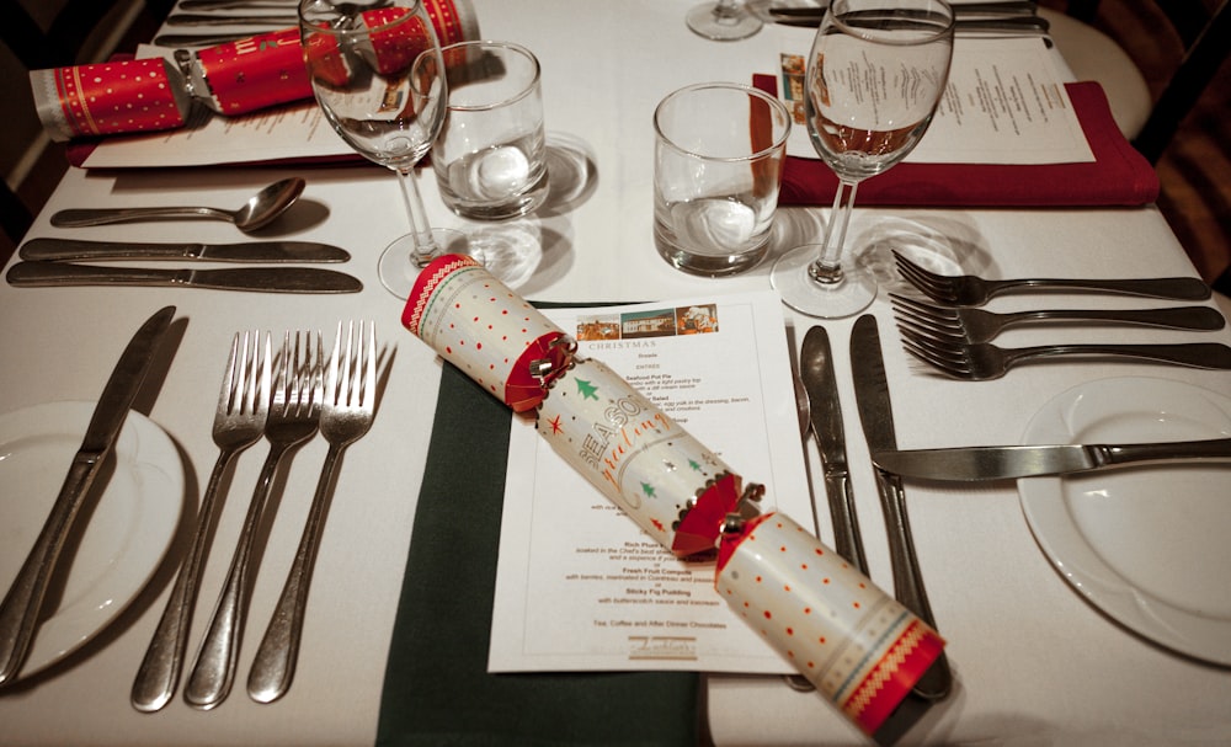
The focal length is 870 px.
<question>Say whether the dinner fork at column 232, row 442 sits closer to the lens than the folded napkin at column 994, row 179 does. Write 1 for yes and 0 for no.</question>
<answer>1</answer>
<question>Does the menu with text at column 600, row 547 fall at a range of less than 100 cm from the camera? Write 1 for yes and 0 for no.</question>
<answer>1</answer>
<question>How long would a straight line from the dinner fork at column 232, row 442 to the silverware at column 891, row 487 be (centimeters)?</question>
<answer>About 33.9 cm.</answer>
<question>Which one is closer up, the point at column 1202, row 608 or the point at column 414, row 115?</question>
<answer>The point at column 1202, row 608.</answer>
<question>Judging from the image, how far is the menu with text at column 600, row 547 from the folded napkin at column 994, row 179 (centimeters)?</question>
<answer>About 37.3 cm.</answer>
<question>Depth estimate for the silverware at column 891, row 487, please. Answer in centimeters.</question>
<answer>About 43.2 cm.</answer>
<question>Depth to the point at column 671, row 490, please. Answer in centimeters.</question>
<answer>About 38.6 cm.</answer>
